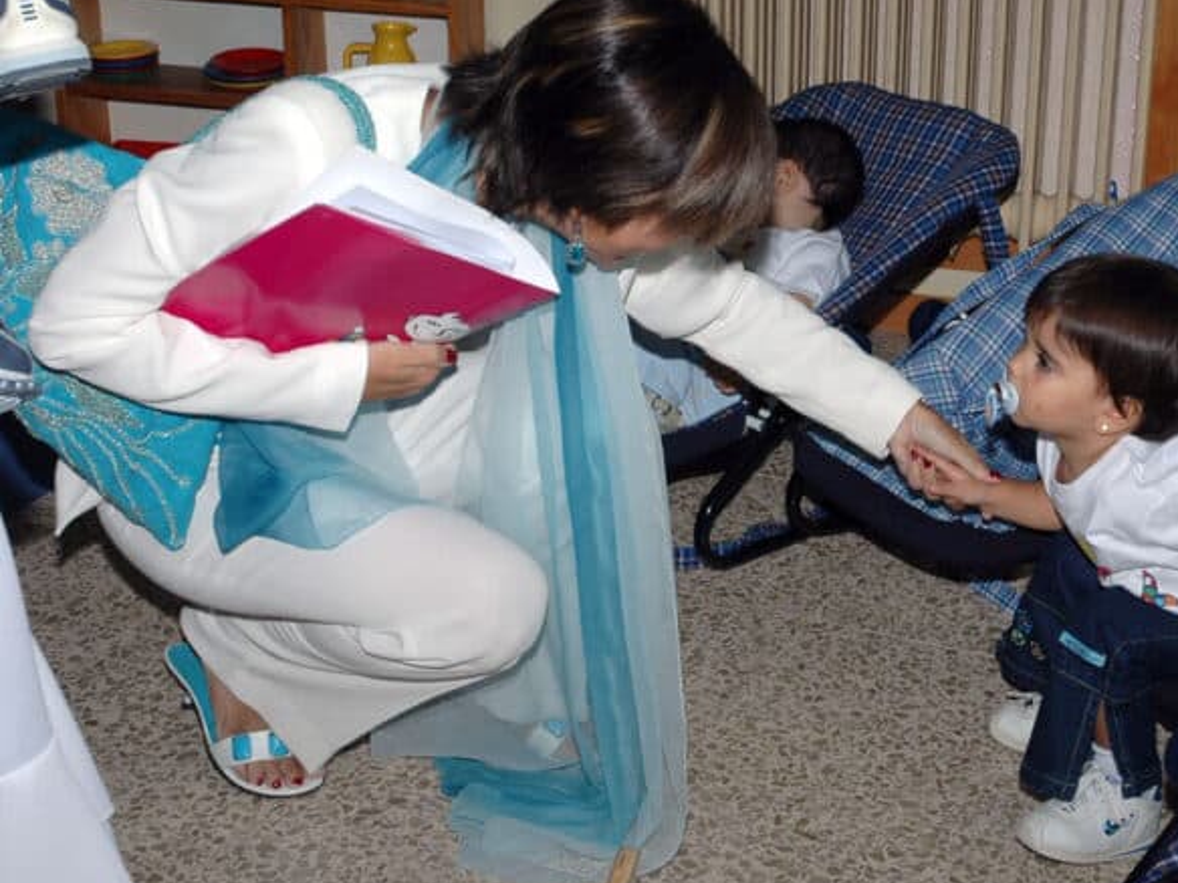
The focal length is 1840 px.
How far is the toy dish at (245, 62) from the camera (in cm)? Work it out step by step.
Edges: (205, 64), (285, 64)
Physical size ≈ 16.6 cm
Apparent size = 285 − 205 = 80 px
Distance = focal length × physical size ÷ apparent size = 1840 × 16.6 ÷ 80 = 381.8 cm
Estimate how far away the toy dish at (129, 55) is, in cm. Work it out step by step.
Edges: (91, 55), (159, 55)
Physical size ≈ 14.2 cm
Apparent size = 159 − 91 = 68 px
Distance = focal length × physical size ÷ apparent size = 1840 × 14.2 ÷ 68 = 384.2 cm
